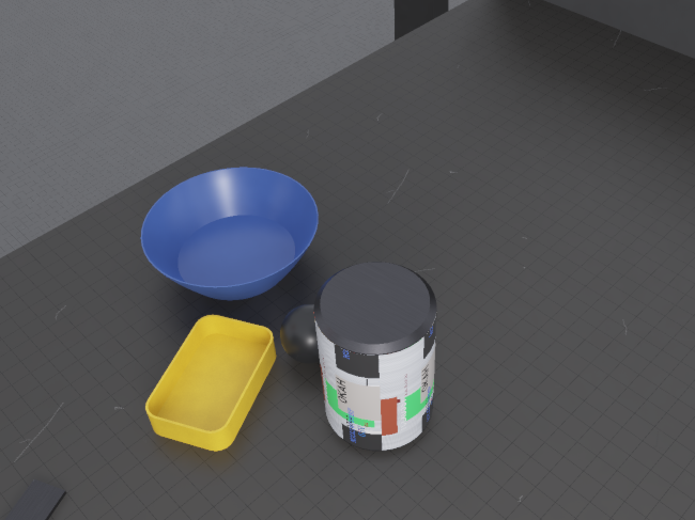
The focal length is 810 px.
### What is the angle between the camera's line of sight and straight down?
About 45 deg.

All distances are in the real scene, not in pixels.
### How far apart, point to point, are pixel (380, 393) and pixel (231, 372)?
About 14.4 cm.

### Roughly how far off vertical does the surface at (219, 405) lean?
About 90 deg.

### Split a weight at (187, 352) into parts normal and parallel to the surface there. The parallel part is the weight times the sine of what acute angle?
About 88 deg.

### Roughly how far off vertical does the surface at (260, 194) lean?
About 32 deg.

